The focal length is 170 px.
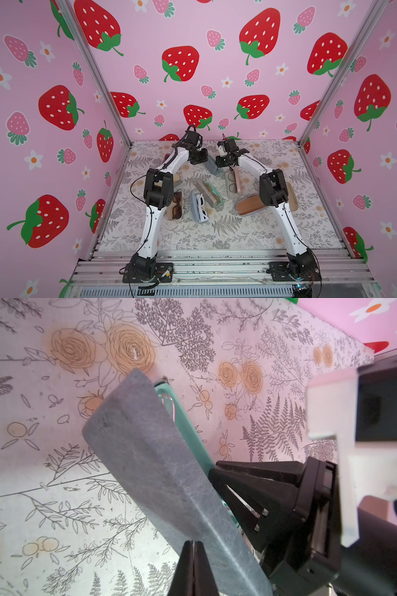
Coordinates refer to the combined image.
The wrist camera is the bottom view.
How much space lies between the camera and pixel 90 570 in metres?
0.130

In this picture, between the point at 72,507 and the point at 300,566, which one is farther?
the point at 72,507

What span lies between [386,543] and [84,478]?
0.688ft

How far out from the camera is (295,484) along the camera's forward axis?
0.138m

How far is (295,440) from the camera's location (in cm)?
26.7

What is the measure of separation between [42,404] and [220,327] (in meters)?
0.182

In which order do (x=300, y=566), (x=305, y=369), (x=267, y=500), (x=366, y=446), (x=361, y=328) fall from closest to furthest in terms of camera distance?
(x=366, y=446) → (x=300, y=566) → (x=267, y=500) → (x=305, y=369) → (x=361, y=328)

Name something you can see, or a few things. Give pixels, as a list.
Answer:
- lid (150, 463)

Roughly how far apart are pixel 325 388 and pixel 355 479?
4.4cm

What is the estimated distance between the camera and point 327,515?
110mm

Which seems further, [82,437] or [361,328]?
[361,328]

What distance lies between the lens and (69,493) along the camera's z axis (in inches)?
4.86

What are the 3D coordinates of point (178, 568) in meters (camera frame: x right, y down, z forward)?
(-0.009, 0.049, 0.070)

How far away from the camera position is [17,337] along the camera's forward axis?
0.362 ft

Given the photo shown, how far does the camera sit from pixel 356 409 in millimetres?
75

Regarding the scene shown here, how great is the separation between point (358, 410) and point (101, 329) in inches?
6.87

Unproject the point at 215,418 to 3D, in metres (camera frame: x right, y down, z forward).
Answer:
(0.019, -0.029, 0.189)

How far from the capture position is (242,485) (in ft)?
0.444
